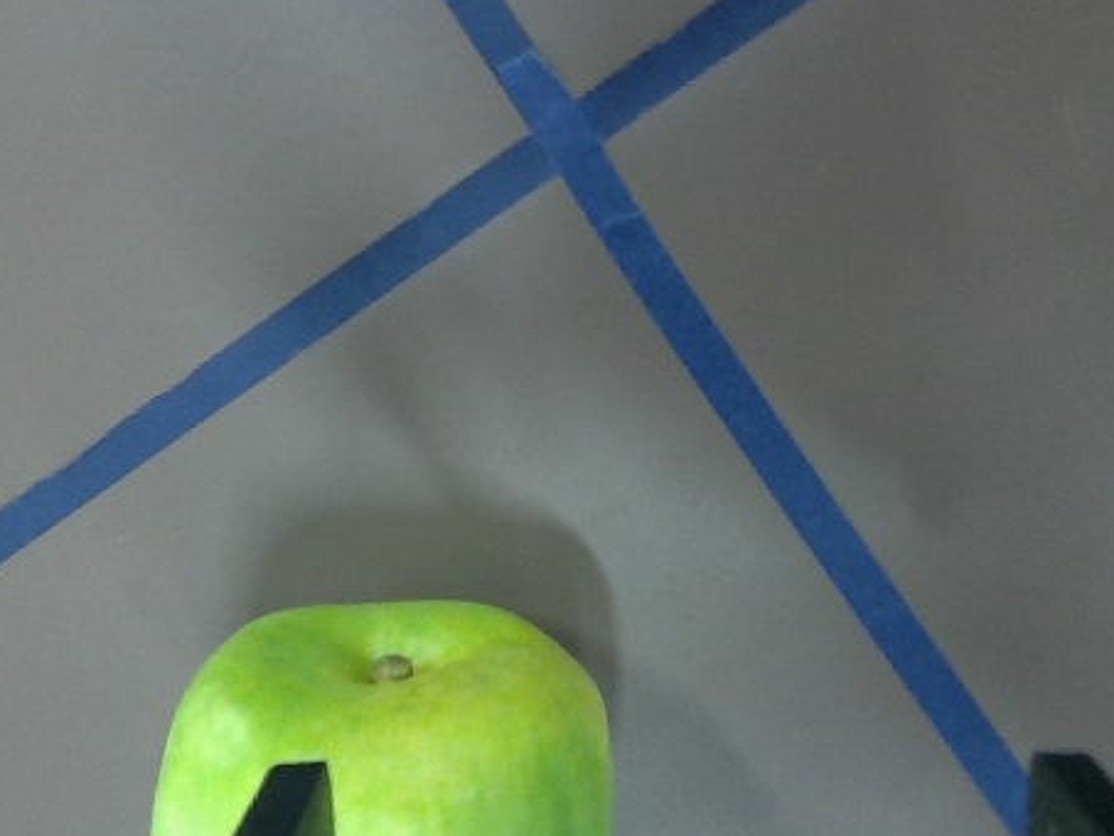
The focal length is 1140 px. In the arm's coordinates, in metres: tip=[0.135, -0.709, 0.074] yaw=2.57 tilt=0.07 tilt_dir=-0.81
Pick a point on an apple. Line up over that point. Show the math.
Apple: pixel (456, 724)
Where the gripper would land: (673, 615)
Offset right in the image ≈ -0.035 m
Offset up in the image ≈ 0.000 m
Image right, in the arm's axes = (cos(yaw), sin(yaw)) = (cos(2.57), sin(2.57)) = (-0.841, 0.541)
Image up, in the arm's axes = (-sin(yaw), cos(yaw)) = (-0.541, -0.841)
Move = offset right × image right + offset up × image up = -0.035 × (-0.841, 0.541) + 0.000 × (-0.541, -0.841) = (0.029, -0.019) m
New position = tip + move = (0.135, -0.709) + (0.029, -0.019) = (0.164, -0.728) m
Length of the move = √(0.029² + (-0.019)²) = 0.035 m
Lined up before the move (within 0.02 m)? 0.035 ≥ 0.02, so no
